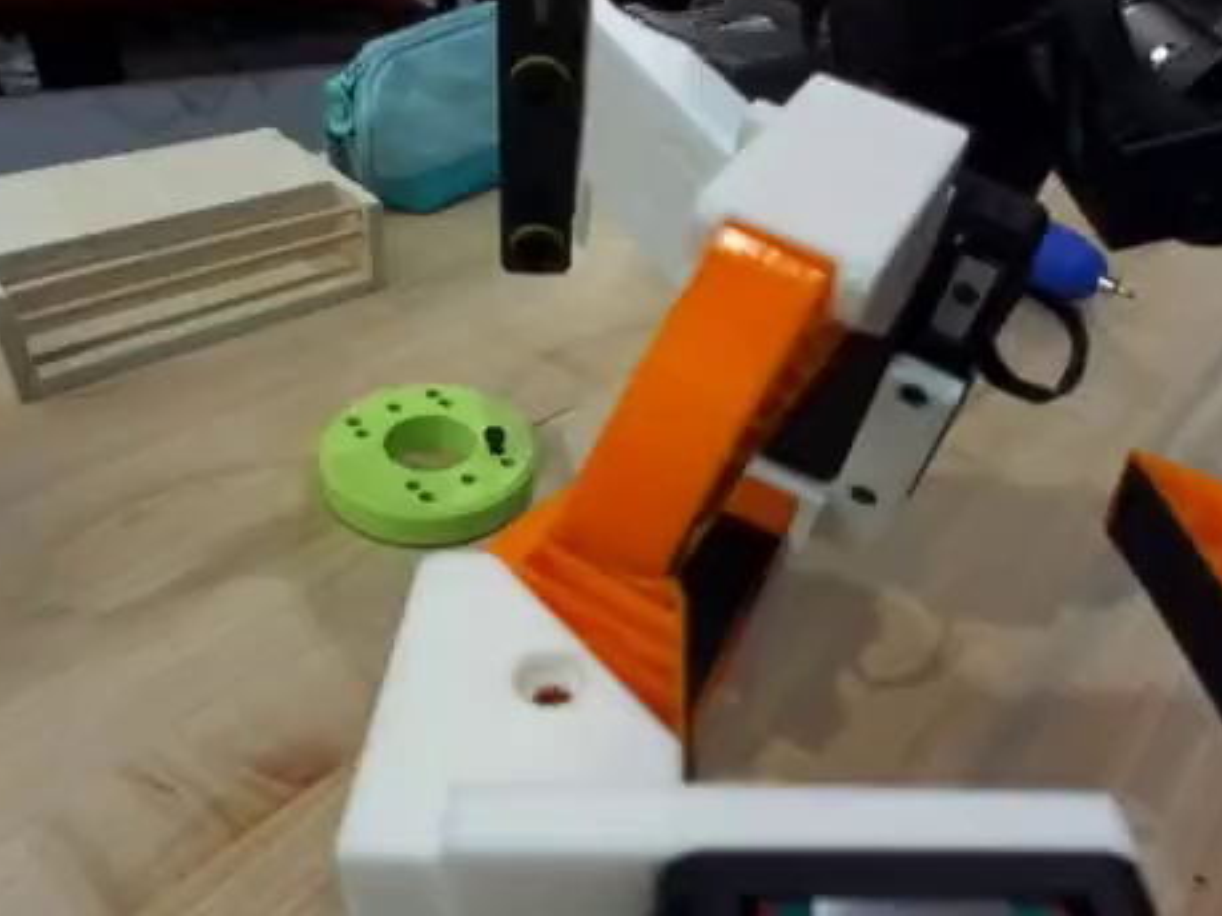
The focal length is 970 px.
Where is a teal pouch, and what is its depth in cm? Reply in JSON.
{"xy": [411, 99], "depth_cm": 58.4}
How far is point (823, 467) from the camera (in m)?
0.250
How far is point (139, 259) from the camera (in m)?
0.451
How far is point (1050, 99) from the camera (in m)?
0.270
